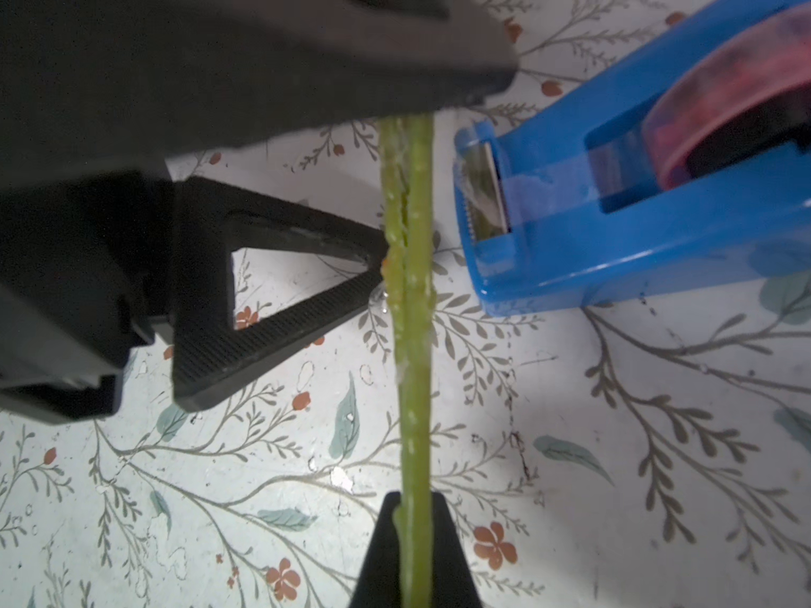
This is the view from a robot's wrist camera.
<question>which direction should the robot hand go, and how much, to face the tape near column 770, row 72 straight on
Reply in plain English.</question>
<answer>0.070 meters to the right and 0.096 meters up to line up with the tape near column 770, row 72.</answer>
<question>What's the forward offset of the tape near column 770, row 72 from the fingertips along the tool axis? Tell me briefly.</question>
<answer>Roughly 0.021 meters.</answer>
